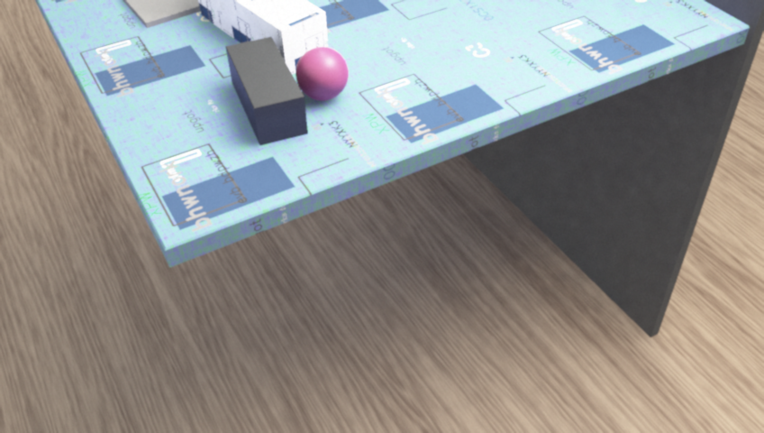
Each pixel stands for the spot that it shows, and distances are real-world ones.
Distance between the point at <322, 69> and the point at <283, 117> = 8.2 centimetres
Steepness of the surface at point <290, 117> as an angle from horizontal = 90°
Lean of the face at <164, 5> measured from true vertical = 90°
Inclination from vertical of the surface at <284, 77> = 90°
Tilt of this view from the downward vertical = 46°
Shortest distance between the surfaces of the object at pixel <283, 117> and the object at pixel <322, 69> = 0.9 centimetres
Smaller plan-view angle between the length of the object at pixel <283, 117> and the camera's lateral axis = 69°
